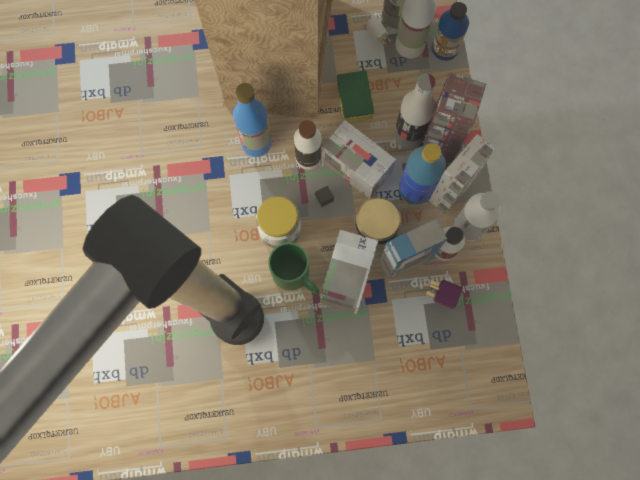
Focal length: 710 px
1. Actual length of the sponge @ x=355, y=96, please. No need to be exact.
0.1m
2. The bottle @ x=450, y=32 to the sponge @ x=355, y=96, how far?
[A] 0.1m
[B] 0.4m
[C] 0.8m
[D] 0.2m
[D] 0.2m
